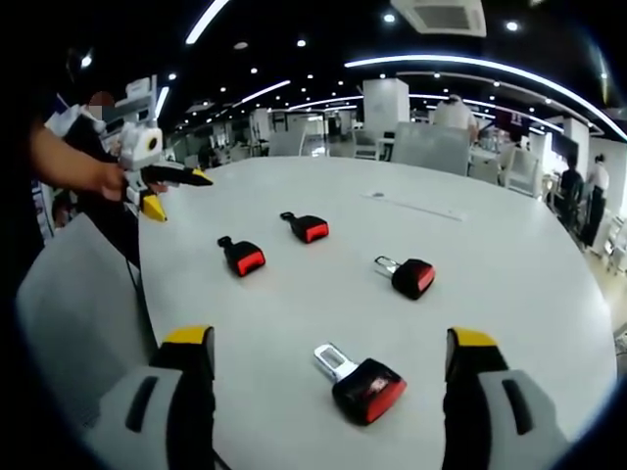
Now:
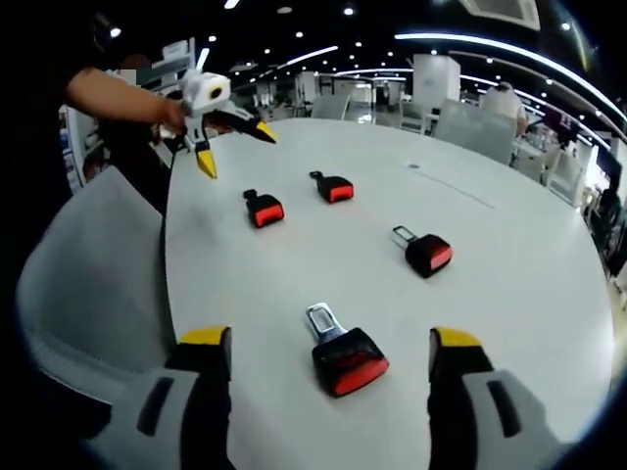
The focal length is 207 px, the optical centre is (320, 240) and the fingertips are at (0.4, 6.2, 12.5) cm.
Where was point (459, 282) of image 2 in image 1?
[447, 298]
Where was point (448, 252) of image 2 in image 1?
[431, 272]
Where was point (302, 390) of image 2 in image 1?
[328, 425]
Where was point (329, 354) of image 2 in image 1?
[352, 388]
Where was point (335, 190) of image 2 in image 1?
[311, 230]
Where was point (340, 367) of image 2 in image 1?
[365, 398]
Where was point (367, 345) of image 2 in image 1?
[385, 371]
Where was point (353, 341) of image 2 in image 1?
[370, 371]
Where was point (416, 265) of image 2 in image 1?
[404, 290]
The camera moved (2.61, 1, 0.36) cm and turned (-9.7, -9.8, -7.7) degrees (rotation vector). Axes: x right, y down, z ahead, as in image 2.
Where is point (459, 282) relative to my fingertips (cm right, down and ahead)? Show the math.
In image 1: (447, 298)
Lens distortion: too large to triangulate
Depth ≈ 20.6 cm
Right of the camera ≈ 16.8 cm
Down from the camera ≈ 5.1 cm
From the fingertips = (right, down, depth) - fingertips = (16.8, 5.1, 20.6) - (0.4, 6.2, 12.5) = (16.4, -1.1, 8.1) cm
If I closed now, would that point be between the fingertips? no
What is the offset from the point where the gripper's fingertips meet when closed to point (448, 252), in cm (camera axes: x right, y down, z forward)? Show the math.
In image 1: (431, 272)
Lens distortion: too large to triangulate
Depth ≈ 21.2 cm
Right of the camera ≈ 15.1 cm
Down from the camera ≈ 1.4 cm
From the fingertips = (right, down, depth) - fingertips = (15.1, 1.4, 21.2) - (0.4, 6.2, 12.5) = (14.7, -4.8, 8.7) cm
If I closed now, would that point be between the fingertips? no
